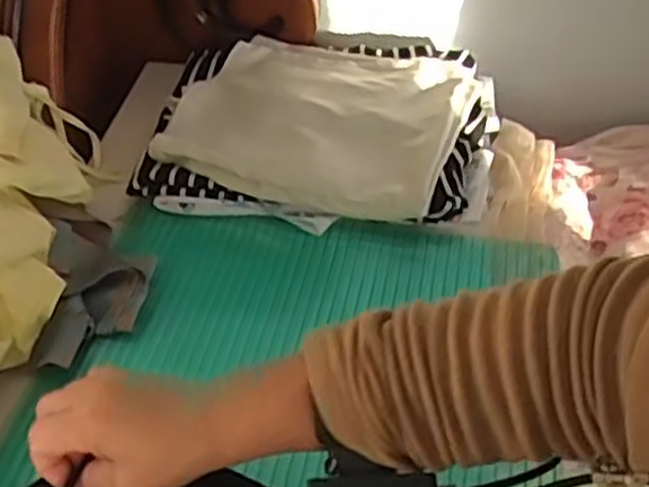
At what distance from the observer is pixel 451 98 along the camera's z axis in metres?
0.839

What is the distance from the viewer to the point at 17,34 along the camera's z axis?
77.1cm

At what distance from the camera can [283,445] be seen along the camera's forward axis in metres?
0.438

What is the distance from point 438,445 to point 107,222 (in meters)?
0.456

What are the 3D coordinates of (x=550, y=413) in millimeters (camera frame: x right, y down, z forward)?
(111, 84, 398)

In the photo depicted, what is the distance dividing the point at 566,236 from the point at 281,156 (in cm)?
28.4

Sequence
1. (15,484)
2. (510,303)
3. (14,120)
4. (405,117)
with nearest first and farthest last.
(510,303)
(15,484)
(14,120)
(405,117)

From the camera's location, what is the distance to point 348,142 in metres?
0.803

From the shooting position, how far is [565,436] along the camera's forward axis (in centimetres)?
40.3

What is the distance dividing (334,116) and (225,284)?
0.689ft

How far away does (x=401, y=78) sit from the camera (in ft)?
2.895

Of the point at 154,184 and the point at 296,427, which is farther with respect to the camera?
the point at 154,184

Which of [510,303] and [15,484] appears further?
[15,484]

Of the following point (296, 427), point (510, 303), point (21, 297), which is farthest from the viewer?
point (21, 297)

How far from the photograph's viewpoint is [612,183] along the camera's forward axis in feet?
2.669

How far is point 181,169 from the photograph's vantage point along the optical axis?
2.567ft

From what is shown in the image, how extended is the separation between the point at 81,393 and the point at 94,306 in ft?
0.757

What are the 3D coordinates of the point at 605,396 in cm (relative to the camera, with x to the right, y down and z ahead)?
(12.7, 6.9, 36.7)

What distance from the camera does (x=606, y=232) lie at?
764 millimetres

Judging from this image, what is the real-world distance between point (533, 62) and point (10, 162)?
26.67 inches

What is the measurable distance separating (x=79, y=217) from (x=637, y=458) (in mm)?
540

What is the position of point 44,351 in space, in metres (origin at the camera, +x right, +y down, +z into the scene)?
(-0.227, 0.087, 0.631)
